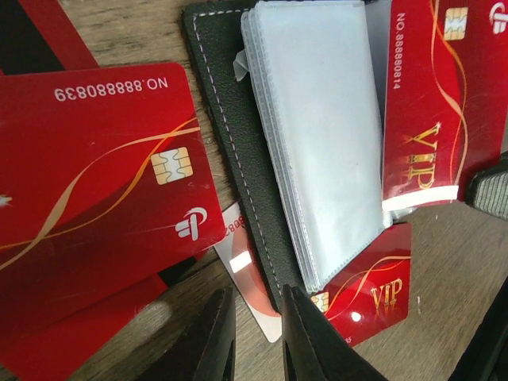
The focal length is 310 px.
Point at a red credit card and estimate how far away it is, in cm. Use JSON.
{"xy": [108, 198], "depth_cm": 7.7}
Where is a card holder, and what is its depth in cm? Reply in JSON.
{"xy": [210, 23], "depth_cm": 8.9}
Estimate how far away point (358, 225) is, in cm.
12.4
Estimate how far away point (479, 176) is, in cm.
13.9
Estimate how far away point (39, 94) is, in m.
0.07
